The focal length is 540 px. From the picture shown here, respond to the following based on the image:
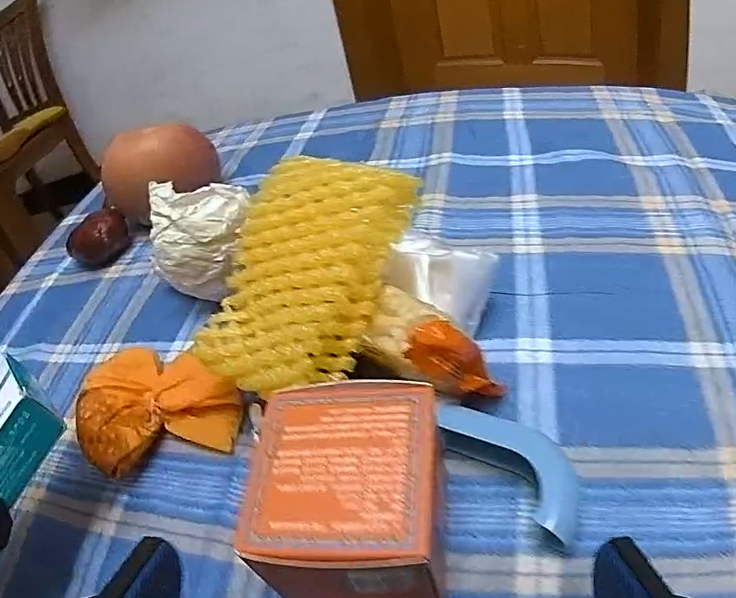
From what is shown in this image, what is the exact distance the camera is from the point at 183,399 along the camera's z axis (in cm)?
18.6

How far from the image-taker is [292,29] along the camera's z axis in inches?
56.49

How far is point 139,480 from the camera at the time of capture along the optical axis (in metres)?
0.180

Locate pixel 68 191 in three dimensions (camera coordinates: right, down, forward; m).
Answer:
(-1.225, -0.489, 1.956)

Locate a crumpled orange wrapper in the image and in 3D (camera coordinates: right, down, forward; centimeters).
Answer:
(141, 416), at (-8.5, 4.1, 18.5)

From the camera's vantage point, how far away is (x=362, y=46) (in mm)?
1484

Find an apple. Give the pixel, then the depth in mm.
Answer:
(155,164), 299 mm

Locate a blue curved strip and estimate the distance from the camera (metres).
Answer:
[551,472], 0.133 metres

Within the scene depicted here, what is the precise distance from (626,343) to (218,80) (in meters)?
1.677

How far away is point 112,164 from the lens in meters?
0.302

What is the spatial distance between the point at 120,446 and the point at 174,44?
1677mm

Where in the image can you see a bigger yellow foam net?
(309, 277)

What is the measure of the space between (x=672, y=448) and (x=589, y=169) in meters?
0.177

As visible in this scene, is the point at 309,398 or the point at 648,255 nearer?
the point at 309,398

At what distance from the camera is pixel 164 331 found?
24.4cm

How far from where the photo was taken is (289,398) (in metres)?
0.135

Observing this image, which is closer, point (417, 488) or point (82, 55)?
point (417, 488)

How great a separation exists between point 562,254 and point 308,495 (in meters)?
0.162

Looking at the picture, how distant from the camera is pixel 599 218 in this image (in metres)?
0.239

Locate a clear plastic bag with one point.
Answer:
(444,272)

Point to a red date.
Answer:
[98,237]

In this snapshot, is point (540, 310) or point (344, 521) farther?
point (540, 310)

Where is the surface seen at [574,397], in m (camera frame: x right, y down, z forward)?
(0.069, 0.031, 0.168)
